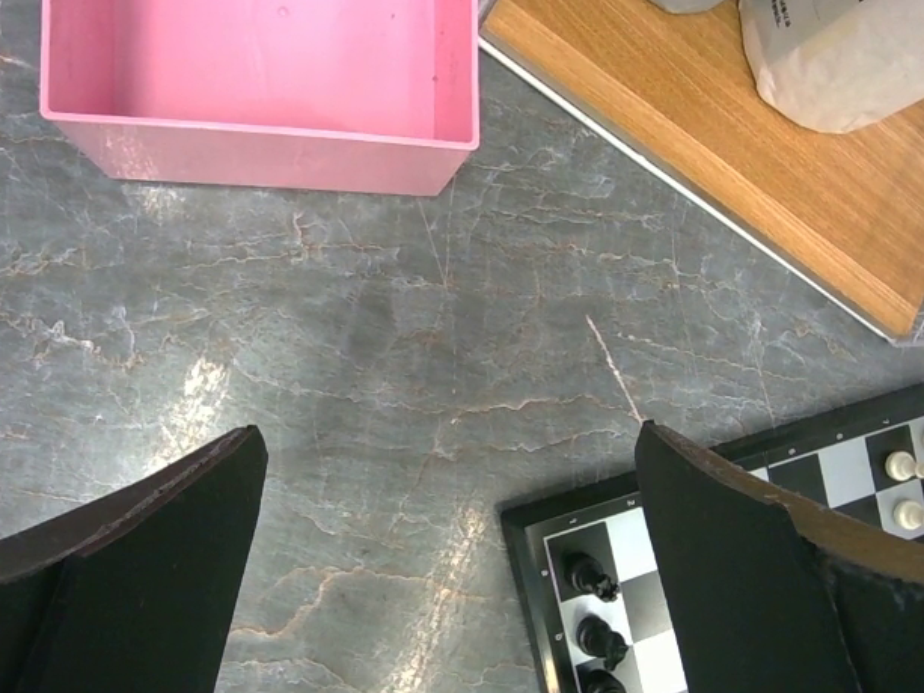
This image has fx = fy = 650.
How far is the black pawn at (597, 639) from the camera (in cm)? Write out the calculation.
Actual size ~ 2.8 cm
Edge pixels: (579, 623), (622, 661)
Apparent size = sqrt((622 - 579)**2 + (661 - 623)**2) = 57 px
Depth = focal length * actual size / apparent size = 650 * 2.8 / 57 = 31.9 cm
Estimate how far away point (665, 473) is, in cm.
13.0
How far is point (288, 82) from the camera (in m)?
0.30
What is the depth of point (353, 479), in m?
0.30
